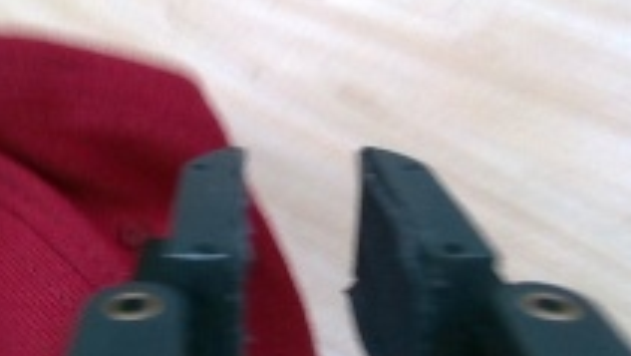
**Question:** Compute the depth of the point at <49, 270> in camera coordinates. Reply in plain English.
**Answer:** The camera is separated from the point at <49, 270> by 10.6 centimeters.

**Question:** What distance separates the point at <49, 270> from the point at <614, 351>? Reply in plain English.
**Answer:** The distance separating the point at <49, 270> and the point at <614, 351> is roughly 8.3 centimeters.

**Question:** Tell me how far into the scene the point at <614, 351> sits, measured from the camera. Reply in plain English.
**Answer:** The point at <614, 351> is at a depth of 6.6 centimeters.

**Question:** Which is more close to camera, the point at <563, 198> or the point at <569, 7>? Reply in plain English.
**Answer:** Measured from the camera, the closer of the point at <563, 198> and the point at <569, 7> is the point at <563, 198>.

